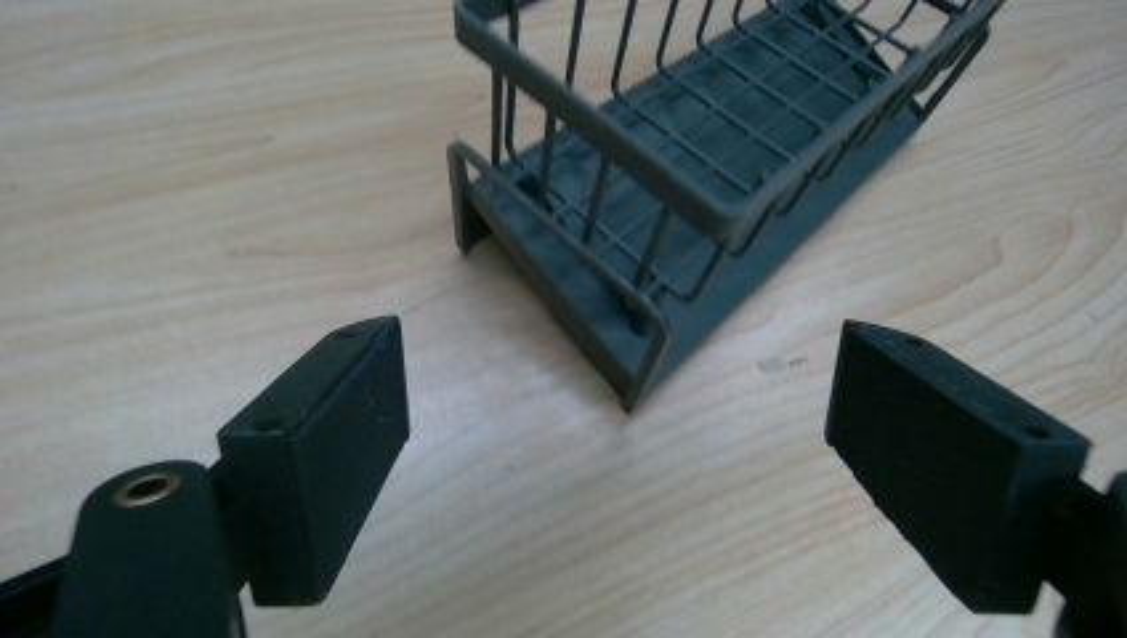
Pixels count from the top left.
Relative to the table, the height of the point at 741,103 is 1.5 in.
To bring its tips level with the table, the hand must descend 3.5 in.
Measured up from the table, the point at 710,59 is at 1.5 in.
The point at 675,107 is 1.4 in above the table.
